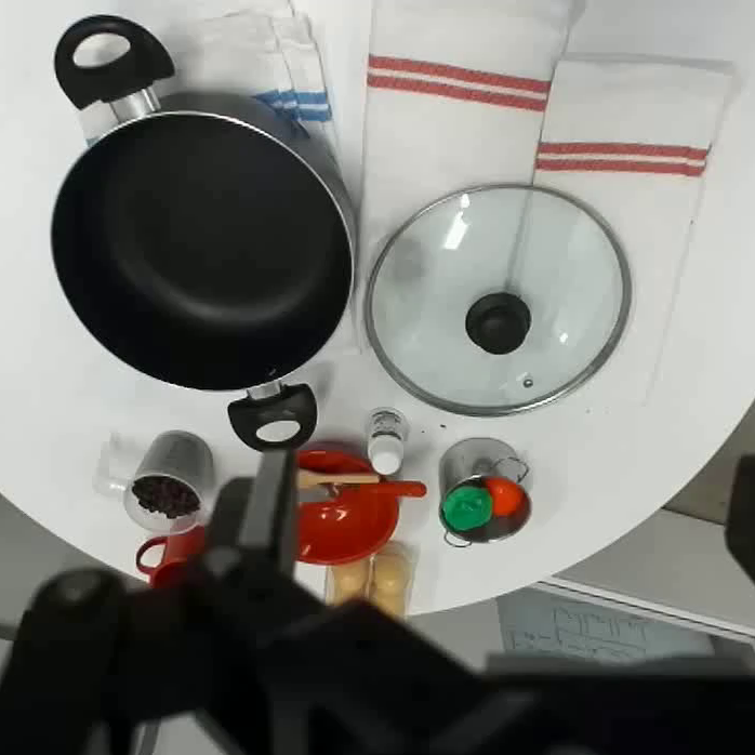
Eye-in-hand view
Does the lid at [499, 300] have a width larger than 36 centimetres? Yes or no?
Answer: no
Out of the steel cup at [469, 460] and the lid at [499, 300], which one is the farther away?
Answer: the steel cup
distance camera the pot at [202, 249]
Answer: 73.4 centimetres
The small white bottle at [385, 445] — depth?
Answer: 80.1 centimetres
